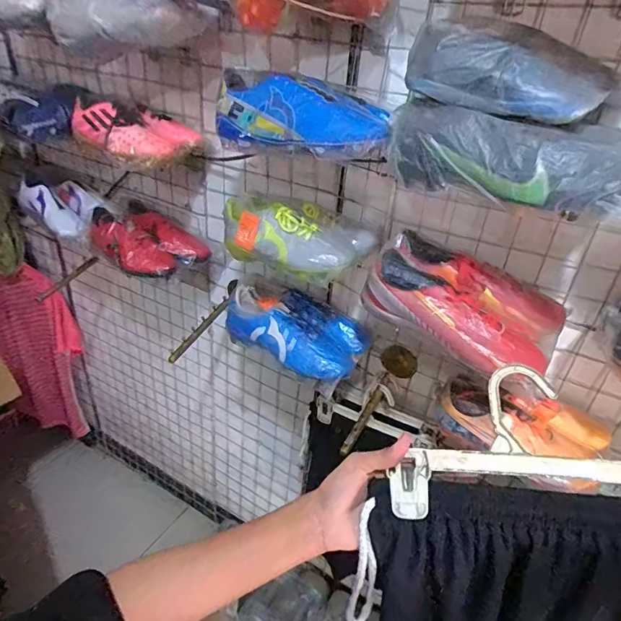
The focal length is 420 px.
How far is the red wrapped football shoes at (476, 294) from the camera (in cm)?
61.3
